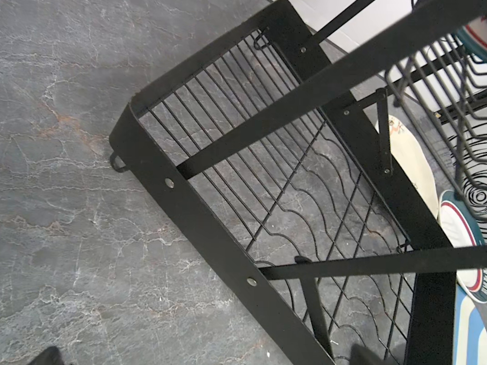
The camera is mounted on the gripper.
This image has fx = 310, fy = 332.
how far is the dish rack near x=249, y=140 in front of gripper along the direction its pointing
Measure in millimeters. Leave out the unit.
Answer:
89
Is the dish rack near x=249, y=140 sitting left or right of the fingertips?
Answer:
right
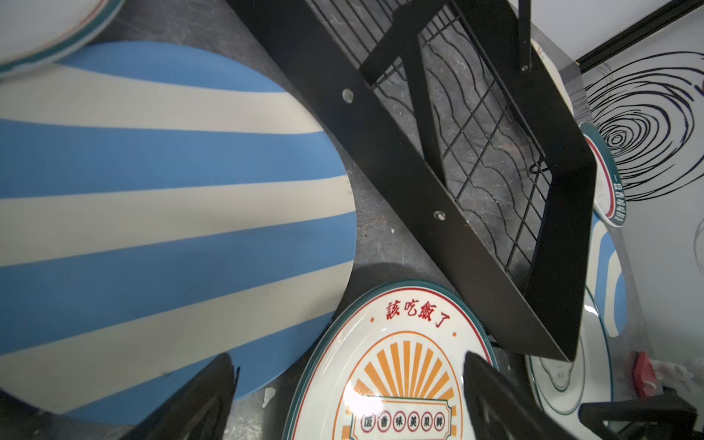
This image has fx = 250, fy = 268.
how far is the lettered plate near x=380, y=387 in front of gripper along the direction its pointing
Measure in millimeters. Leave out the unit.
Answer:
52
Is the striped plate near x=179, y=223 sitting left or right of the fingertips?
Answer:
left
